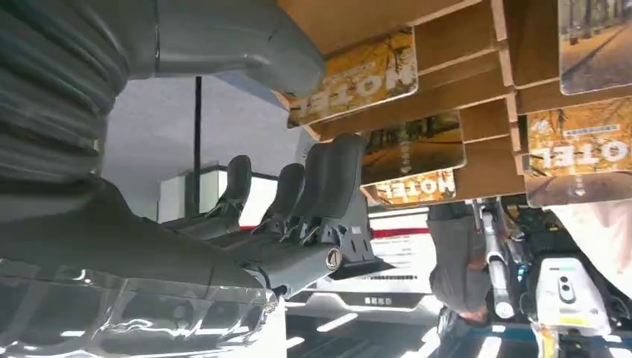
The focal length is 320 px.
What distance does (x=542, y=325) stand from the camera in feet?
5.420

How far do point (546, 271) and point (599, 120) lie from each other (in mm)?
1868

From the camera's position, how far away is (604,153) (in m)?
0.172

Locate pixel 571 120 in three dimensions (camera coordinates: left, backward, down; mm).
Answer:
(-137, -172, -33)

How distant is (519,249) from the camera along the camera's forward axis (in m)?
1.786

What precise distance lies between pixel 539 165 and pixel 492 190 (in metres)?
0.034

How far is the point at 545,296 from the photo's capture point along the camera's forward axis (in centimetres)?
164.3

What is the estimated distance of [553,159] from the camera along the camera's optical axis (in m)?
0.180

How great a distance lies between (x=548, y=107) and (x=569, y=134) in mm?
23

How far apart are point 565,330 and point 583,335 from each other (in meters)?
0.081

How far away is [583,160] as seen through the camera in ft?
0.576

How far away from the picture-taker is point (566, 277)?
1593mm

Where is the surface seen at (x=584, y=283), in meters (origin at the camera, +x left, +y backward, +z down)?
(-1.308, -1.558, 0.496)

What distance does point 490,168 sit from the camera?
0.713 ft

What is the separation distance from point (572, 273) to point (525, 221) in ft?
1.042

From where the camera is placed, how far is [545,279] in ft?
5.389

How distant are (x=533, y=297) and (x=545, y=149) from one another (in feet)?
6.389

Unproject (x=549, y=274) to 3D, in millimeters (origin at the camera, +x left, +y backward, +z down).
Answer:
(-1192, -1634, 474)
